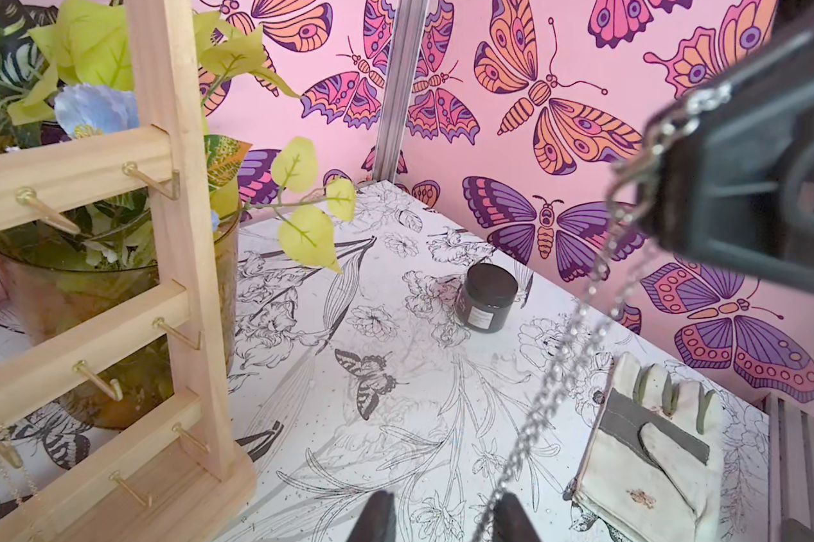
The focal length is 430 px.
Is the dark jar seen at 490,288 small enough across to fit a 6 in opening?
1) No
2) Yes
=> 2
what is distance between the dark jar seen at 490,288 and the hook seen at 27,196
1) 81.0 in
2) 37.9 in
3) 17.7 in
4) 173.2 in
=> 3
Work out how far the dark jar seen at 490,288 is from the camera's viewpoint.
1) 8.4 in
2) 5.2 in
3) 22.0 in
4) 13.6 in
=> 3
